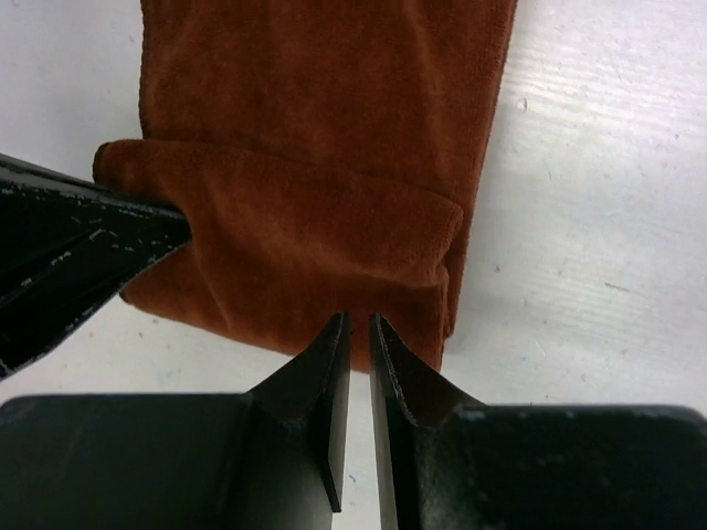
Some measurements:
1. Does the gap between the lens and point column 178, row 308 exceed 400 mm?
Nope.
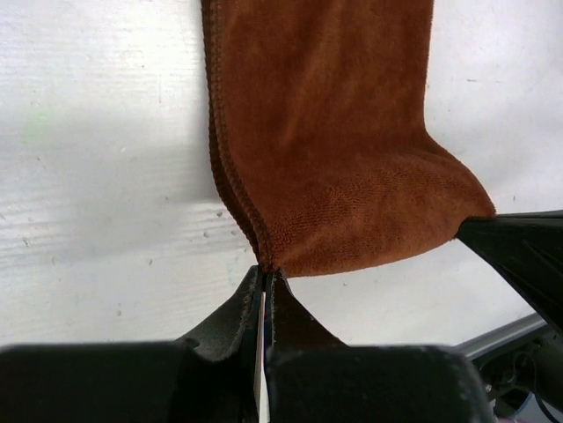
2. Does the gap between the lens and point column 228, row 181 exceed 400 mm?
Nope.
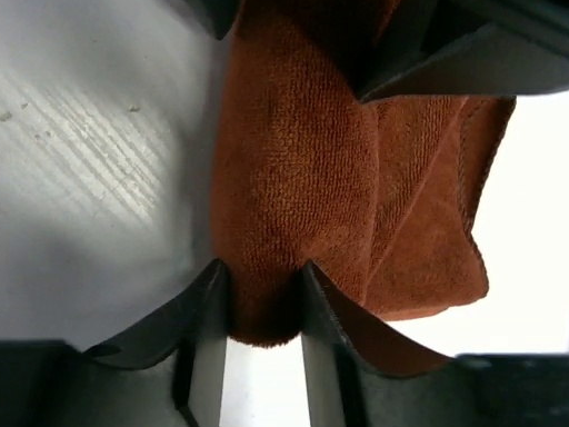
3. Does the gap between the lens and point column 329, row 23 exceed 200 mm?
Nope.
